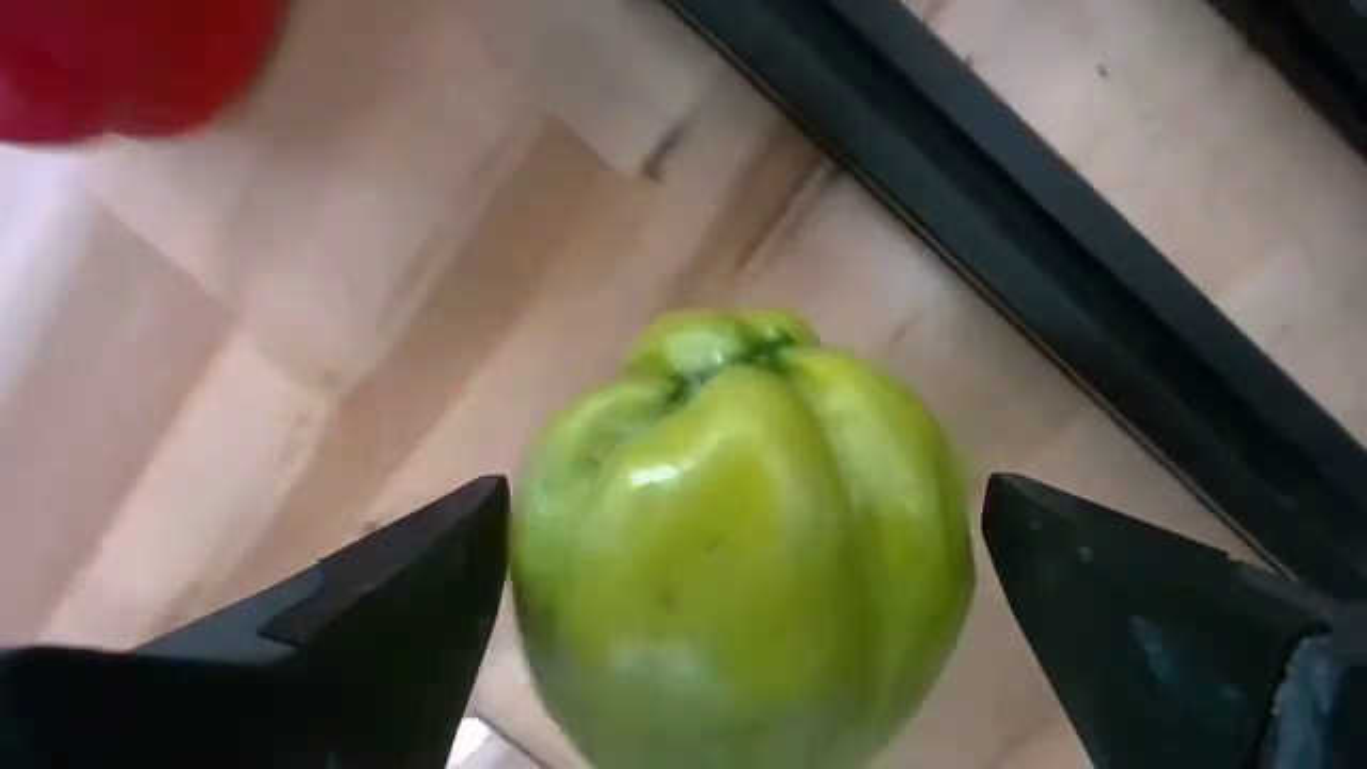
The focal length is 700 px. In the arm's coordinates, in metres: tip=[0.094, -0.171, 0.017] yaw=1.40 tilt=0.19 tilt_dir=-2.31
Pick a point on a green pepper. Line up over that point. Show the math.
Green pepper: pixel (744, 524)
Going straight down, the gripper lands at: (764, 506)
Gap right in the image ≈ 0.000 m
Gap up in the image ≈ 0.008 m (measured in the arm's xy plane; from this camera angle, the point appears below the landing spot)
Image right, in the arm's axes = (cos(yaw), sin(yaw)) = (cos(1.40), sin(1.40)) = (0.170, 0.985)
Image up, in the arm's axes = (-sin(yaw), cos(yaw)) = (-0.985, 0.170)
Move = gap right × image right + gap up × image up = 0.000 × (0.170, 0.985) + 0.008 × (-0.985, 0.170) = (-0.008, 0.001) m
Goal = tip + move = (0.094, -0.171) + (-0.008, 0.001) = (0.086, -0.170) m
Distance to move = √((-0.008)² + 0.001²) = 0.008 m
Lined up before moving (within 0.02 m)? 0.008 < 0.02, so yes
